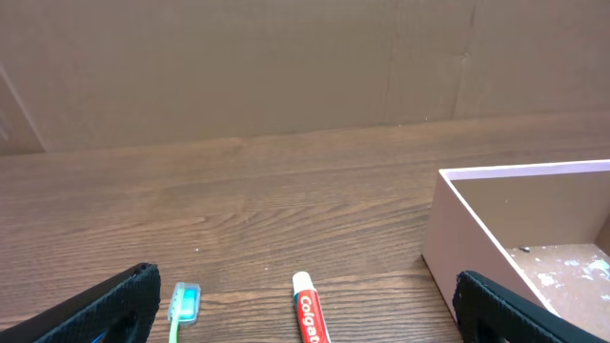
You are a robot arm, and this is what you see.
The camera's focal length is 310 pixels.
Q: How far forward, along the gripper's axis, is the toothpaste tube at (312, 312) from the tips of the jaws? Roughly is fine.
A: Estimated 10 cm.
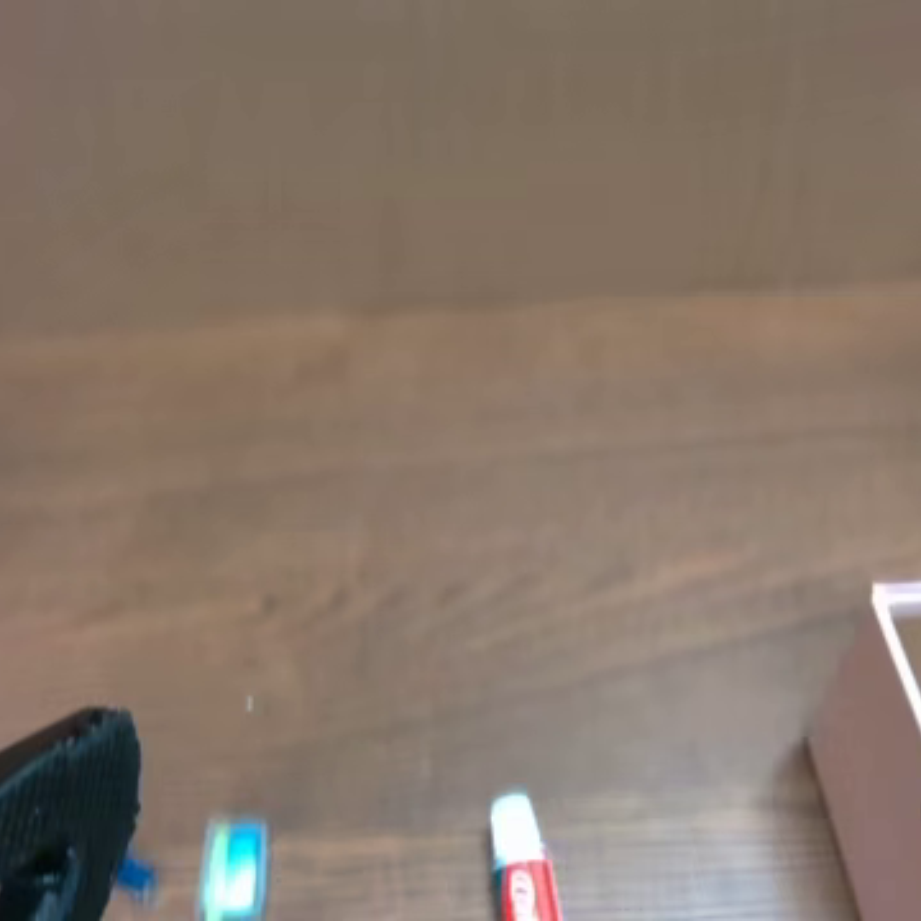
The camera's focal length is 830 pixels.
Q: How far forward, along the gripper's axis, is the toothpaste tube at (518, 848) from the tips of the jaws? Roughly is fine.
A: Estimated 14 cm.
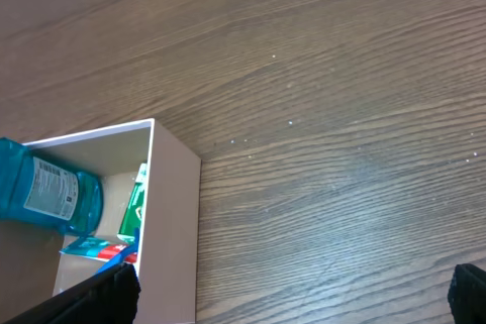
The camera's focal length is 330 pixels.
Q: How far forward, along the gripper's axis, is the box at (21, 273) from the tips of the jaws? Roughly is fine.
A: Estimated 19 cm.
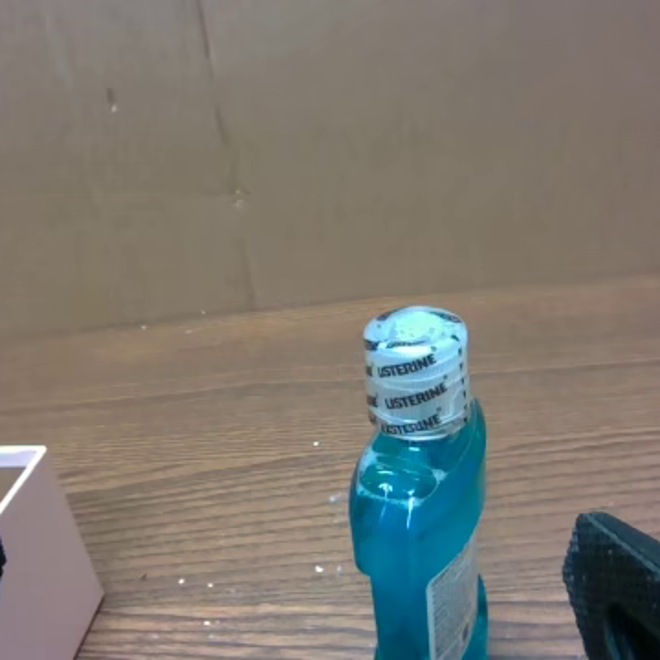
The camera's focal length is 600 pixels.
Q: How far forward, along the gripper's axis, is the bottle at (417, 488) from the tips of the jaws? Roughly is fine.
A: Estimated 7 cm.
